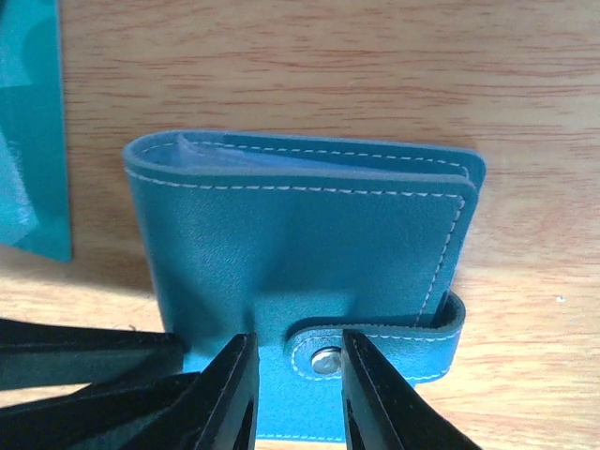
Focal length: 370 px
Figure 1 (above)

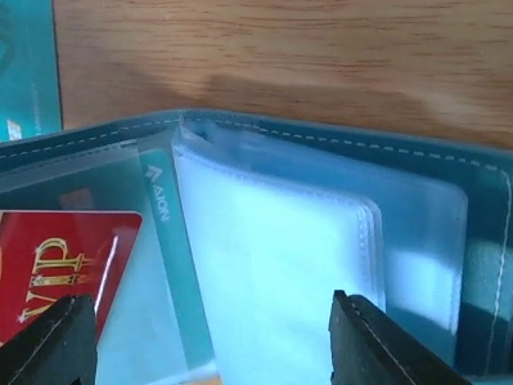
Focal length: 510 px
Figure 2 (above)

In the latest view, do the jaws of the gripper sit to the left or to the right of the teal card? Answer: right
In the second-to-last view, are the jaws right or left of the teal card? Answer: right
